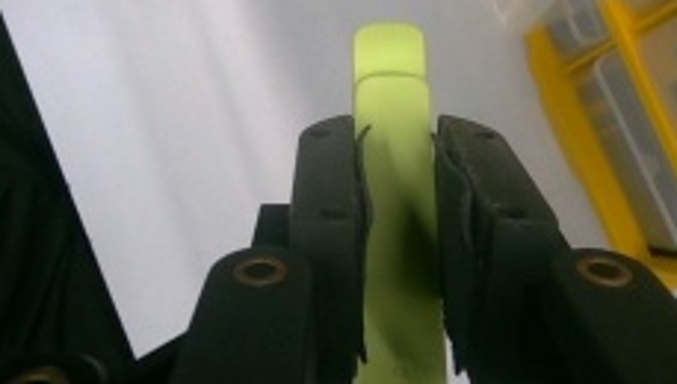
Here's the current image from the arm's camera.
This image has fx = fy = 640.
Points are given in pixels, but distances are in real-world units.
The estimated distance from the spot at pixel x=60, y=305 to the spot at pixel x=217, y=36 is 23 centimeters.
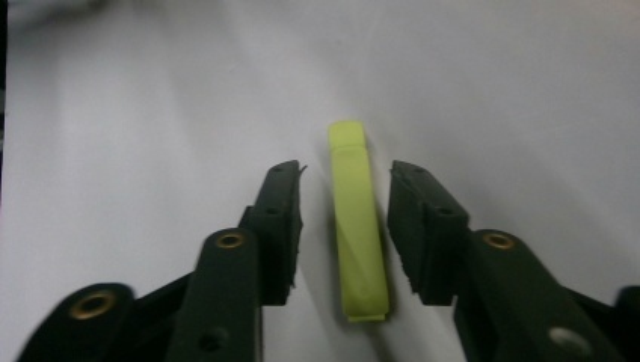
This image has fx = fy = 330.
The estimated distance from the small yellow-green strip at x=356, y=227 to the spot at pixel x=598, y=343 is 6 centimeters.
